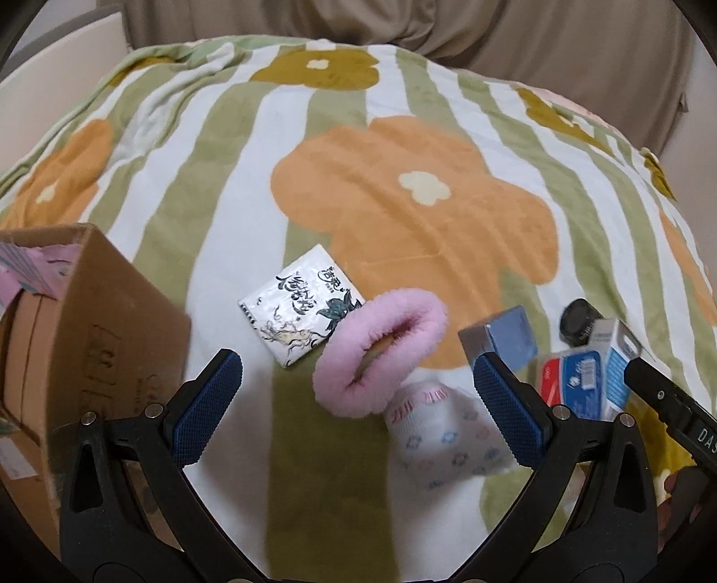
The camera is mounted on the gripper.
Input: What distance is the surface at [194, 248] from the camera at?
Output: 18.6 cm
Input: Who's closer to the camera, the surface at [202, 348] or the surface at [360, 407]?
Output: the surface at [360, 407]
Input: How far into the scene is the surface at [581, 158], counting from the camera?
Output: 27.9 cm
